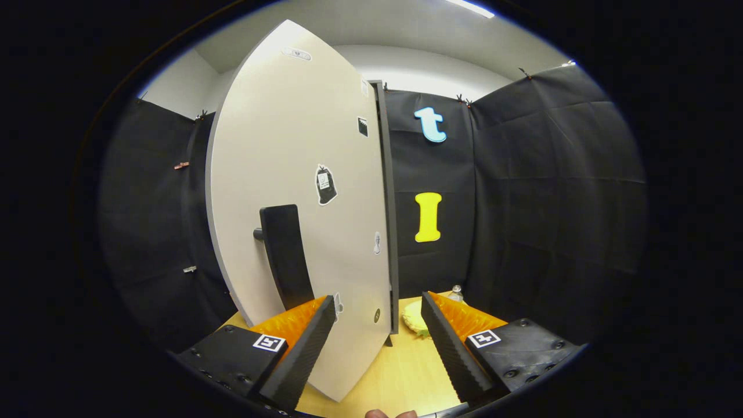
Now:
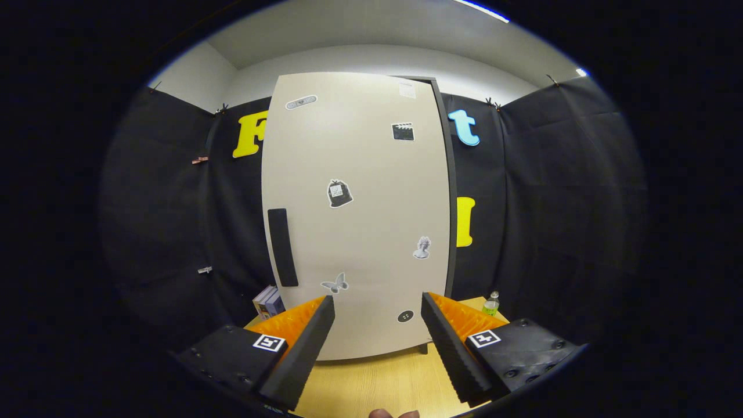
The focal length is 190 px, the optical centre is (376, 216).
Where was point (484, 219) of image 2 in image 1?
[453, 213]
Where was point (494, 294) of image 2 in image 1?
[456, 287]
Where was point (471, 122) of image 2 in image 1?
[438, 119]
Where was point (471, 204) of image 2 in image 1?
[437, 199]
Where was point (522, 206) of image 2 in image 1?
[491, 201]
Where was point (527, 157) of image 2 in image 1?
[496, 152]
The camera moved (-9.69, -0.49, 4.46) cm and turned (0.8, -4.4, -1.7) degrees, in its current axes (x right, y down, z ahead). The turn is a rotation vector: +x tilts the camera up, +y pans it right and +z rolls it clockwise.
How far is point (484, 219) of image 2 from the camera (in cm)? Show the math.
Same point in image 1: (453, 213)
Lens distortion: too large to triangulate
Depth by eye ≈ 98.4 cm
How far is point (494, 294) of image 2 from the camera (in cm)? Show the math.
Same point in image 1: (456, 287)
Lens distortion: too large to triangulate
Depth by eye ≈ 54.8 cm
